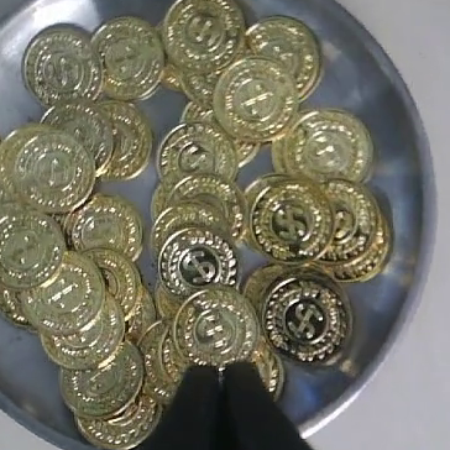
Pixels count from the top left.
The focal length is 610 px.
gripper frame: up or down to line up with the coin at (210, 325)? It's down.
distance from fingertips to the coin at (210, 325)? 11.6 cm in a straight line.
